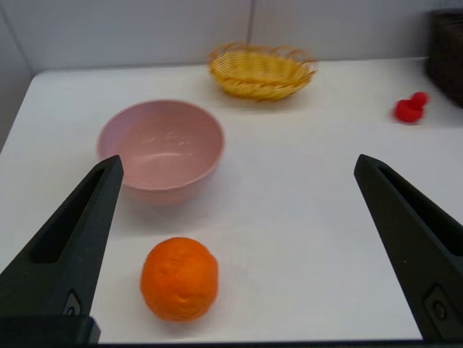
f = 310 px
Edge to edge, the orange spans 2.7 inches.
